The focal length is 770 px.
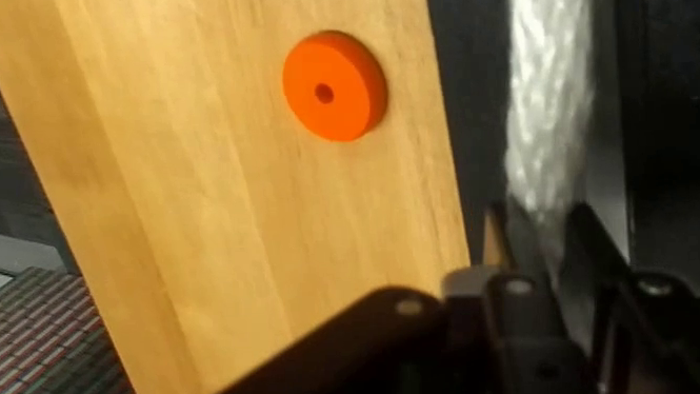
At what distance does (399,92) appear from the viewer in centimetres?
25.8

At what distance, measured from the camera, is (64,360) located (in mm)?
1583

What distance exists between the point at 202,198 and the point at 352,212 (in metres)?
0.081

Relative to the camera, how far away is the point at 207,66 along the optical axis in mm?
301

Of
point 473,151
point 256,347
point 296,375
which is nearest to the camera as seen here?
point 296,375

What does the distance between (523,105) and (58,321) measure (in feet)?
5.804

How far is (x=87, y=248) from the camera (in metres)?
0.425

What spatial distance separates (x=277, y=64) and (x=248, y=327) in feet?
0.494

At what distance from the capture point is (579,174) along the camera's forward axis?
0.511 ft

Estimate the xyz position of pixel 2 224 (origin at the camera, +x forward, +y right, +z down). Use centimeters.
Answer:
(258.9, -111.6, 8.8)

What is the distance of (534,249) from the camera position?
15.2 centimetres

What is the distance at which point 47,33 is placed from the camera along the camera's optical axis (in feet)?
1.126

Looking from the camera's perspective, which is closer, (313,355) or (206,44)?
(313,355)

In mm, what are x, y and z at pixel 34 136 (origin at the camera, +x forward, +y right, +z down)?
(394, -155, -30)

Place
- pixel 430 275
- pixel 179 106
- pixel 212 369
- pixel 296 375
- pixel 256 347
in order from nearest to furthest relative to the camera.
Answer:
pixel 296 375, pixel 430 275, pixel 179 106, pixel 256 347, pixel 212 369

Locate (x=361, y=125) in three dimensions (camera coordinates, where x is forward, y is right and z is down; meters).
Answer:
(0.262, 0.004, -0.024)

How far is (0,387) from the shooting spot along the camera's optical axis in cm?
159.4

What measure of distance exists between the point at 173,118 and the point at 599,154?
21.0 cm

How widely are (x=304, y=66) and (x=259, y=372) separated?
0.554 feet

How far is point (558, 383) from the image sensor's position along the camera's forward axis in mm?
95

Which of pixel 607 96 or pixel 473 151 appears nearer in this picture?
pixel 607 96

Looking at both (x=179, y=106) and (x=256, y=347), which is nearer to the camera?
(x=179, y=106)

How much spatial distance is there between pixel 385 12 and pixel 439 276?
0.340 ft
